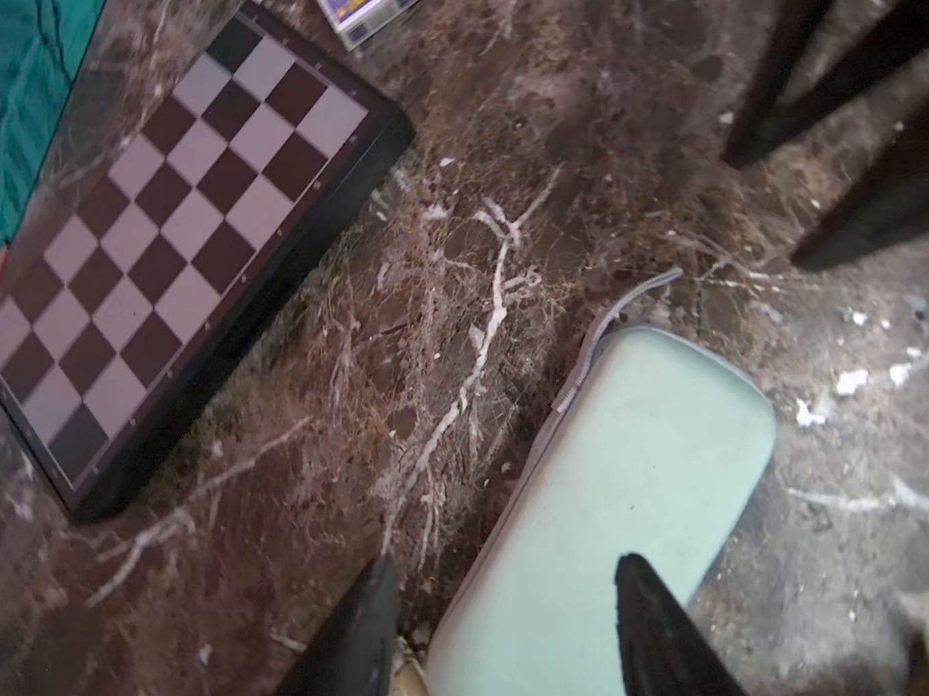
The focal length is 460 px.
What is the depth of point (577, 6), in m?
0.282
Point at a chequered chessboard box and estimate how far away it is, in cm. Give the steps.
Position in the image: (121, 331)
Edge pixels: (26, 448), (332, 60)
Span in pixels = √((332 − 26)² + (448 − 60)²) = 494 px
Real span ≈ 28.0 cm
Distance from the camera = focal length × real span / span in pixels = 460 × 28.0 / 494 = 26.1 cm
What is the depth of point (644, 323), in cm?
23.6
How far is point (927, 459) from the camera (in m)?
0.200
